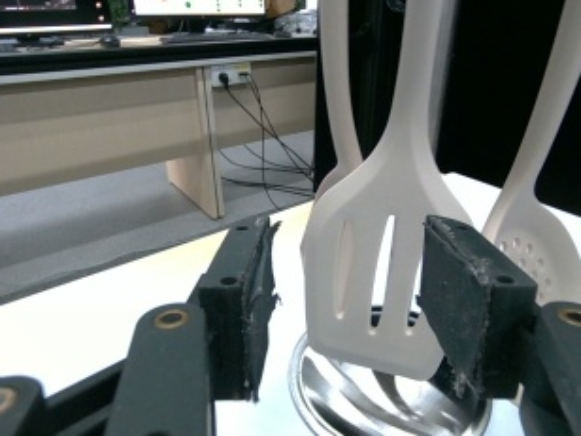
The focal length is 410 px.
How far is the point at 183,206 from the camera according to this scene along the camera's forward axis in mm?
2147

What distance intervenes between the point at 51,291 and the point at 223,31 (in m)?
1.854

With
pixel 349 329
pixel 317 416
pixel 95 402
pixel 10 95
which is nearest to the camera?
pixel 95 402

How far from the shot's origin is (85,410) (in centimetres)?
6.4

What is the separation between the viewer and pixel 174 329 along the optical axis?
6.6 centimetres

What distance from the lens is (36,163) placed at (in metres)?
1.489

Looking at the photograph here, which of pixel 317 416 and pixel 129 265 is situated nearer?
pixel 317 416

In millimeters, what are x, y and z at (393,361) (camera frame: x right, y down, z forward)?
(47, 65, 183)

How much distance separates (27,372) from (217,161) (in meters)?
1.610

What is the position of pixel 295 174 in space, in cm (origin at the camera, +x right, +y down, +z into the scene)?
(3.1, -25.4, 240.8)

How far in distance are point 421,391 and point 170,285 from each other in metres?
0.249

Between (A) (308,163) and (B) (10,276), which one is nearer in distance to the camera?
(B) (10,276)

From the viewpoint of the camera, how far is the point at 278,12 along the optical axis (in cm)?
205.9

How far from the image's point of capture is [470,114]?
1.304m

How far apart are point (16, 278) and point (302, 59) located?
4.826 feet

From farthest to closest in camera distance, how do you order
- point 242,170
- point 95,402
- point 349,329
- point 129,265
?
point 242,170
point 129,265
point 349,329
point 95,402

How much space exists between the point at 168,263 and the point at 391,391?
0.295 meters

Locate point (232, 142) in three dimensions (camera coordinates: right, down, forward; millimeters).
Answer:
(-258, -342, 1876)

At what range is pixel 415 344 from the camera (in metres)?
0.178

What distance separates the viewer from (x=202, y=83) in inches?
65.77

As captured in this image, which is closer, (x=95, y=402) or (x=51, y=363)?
(x=95, y=402)

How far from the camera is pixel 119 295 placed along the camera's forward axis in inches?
16.65

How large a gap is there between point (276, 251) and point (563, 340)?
15.84 inches
